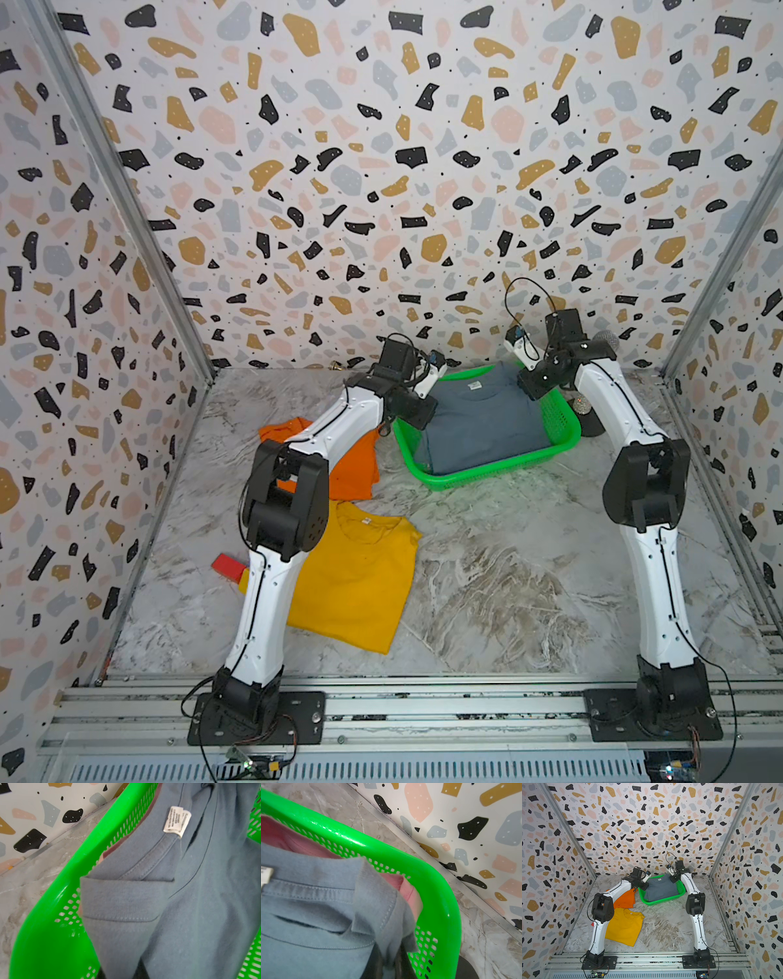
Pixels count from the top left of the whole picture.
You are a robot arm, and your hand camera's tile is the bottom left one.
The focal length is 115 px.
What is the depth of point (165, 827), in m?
0.101
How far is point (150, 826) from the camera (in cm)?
9.9
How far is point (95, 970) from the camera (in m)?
0.166
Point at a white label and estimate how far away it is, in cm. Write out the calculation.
Pixel: (177, 821)
Opposite edges: (167, 817), (187, 825)
Size in the image = sqrt((187 - 167)^2 + (825 - 817)^2) = 22 px
Actual size ≈ 2.0 cm
Depth = focal length * actual size / size in the image = 115 * 2.0 / 22 = 10.5 cm
